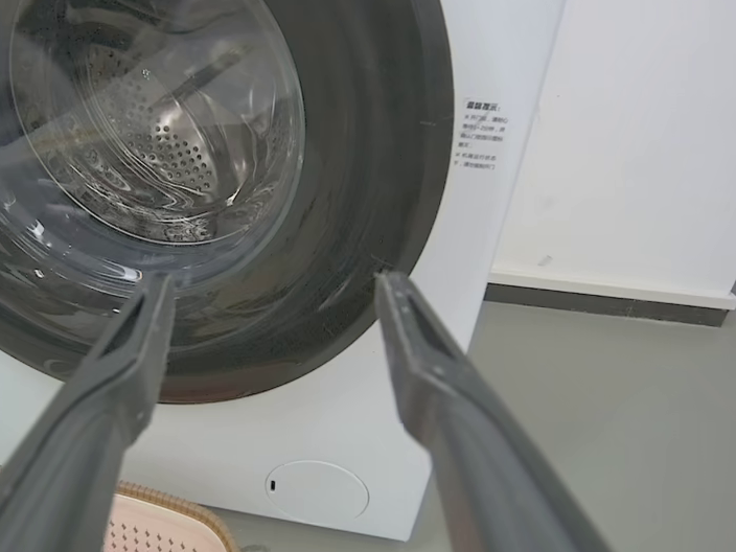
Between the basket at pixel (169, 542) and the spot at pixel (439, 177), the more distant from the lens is the basket at pixel (169, 542).
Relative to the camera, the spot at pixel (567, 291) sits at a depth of 45.7 inches.
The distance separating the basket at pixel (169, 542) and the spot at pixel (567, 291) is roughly 36.4 inches.
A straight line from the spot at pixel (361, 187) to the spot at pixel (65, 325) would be 12.1 inches long.
